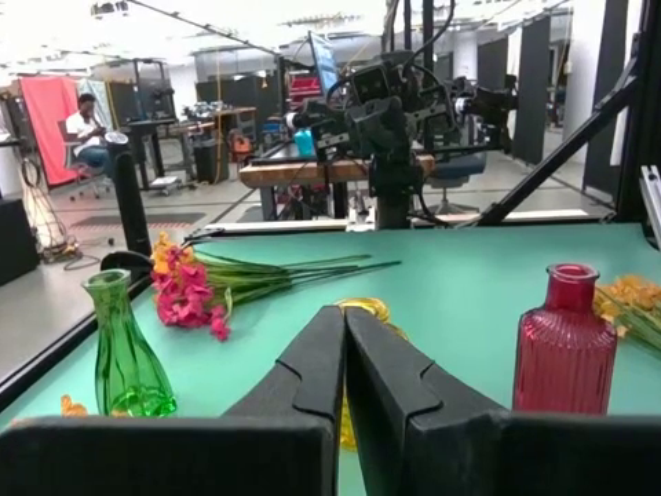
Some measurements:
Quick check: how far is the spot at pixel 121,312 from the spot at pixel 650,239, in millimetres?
About 710 millimeters
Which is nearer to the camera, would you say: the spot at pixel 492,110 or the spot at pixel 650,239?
The spot at pixel 650,239
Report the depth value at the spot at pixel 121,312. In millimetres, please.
About 355 millimeters
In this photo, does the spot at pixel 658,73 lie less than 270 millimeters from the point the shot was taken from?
No
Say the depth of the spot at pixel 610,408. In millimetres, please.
About 353 millimeters
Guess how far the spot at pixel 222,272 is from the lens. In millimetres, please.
About 615 millimeters
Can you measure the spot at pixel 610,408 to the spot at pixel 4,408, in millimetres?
About 523 millimeters
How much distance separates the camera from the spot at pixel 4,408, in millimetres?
About 394 millimeters
